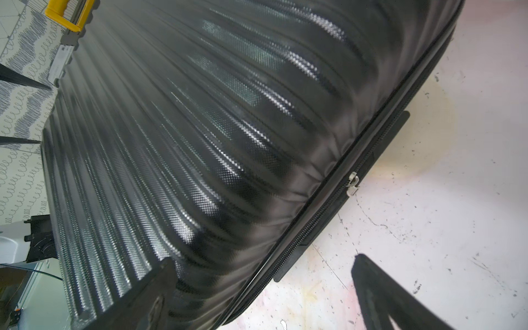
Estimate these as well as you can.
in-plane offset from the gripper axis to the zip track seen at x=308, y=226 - 4 centimeters right and 3 centimeters down
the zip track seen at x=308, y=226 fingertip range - 7 centimeters
